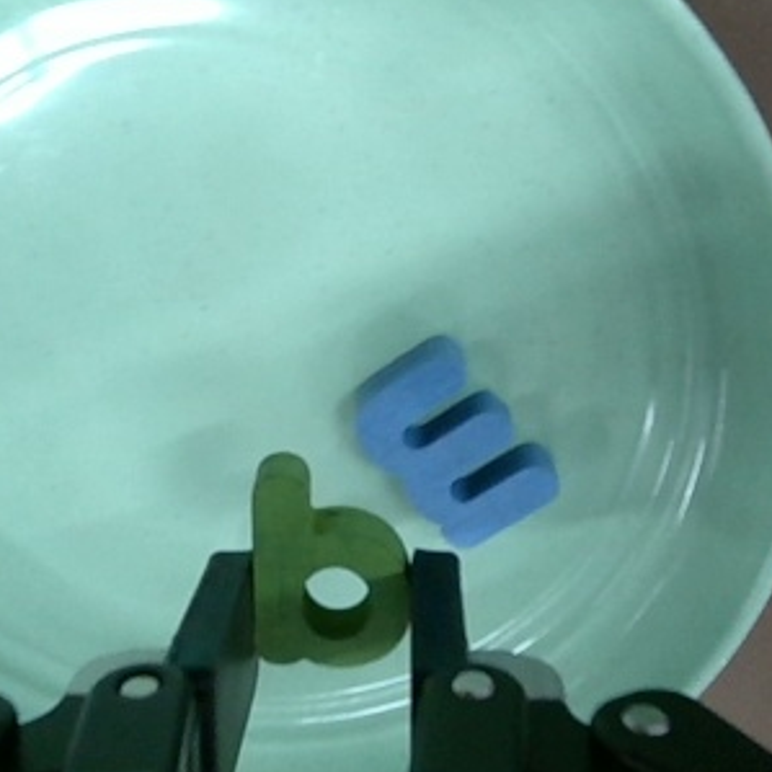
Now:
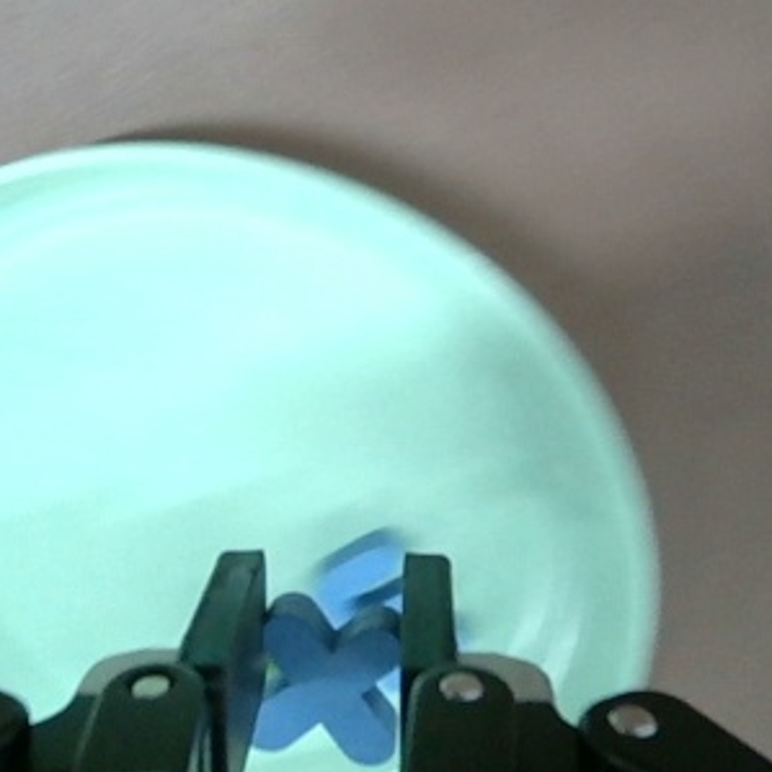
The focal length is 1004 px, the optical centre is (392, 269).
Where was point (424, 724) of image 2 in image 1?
on the gripper
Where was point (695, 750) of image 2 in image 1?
on the gripper
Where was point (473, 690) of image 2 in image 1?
on the gripper
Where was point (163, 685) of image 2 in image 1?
on the gripper
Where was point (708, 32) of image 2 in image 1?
out of view
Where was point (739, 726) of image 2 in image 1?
out of view
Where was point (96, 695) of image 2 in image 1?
on the gripper
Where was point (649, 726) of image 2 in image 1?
on the gripper
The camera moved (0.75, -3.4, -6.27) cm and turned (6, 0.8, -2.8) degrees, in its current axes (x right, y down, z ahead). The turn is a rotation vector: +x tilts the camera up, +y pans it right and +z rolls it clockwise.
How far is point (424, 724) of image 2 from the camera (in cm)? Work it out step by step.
In image 1: it moves with the camera, so can't triangulate
Depth by eye ≈ 11.1 cm
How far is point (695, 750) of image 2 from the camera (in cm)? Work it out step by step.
In image 1: it moves with the camera, so can't triangulate
Depth by eye ≈ 10.4 cm
